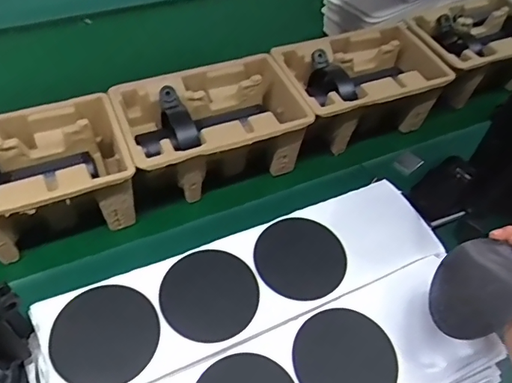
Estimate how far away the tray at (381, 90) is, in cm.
68.8
